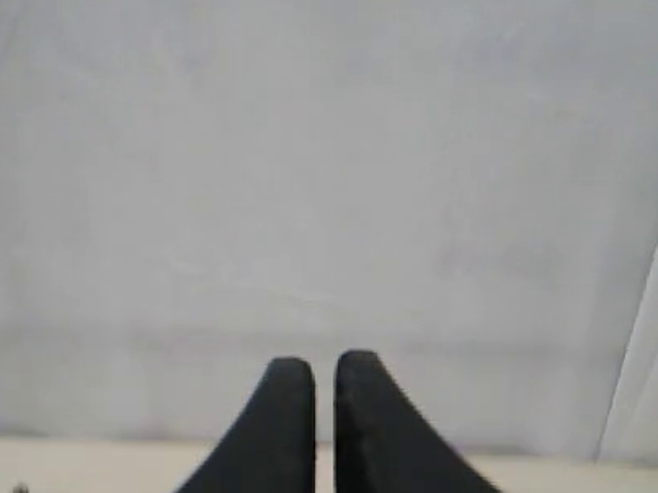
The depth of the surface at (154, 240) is 81cm.
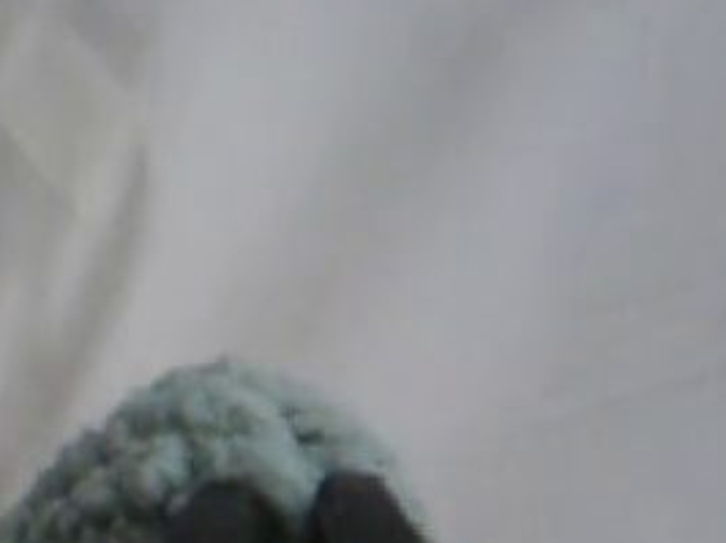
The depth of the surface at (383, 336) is 63cm.
